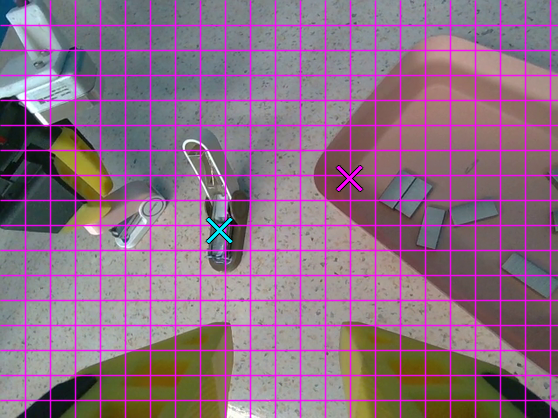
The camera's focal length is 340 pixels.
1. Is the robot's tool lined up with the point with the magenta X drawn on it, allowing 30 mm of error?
no
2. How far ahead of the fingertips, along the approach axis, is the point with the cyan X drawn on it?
170 mm
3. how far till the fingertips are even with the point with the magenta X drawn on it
174 mm
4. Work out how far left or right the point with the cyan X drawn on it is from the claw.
left 51 mm
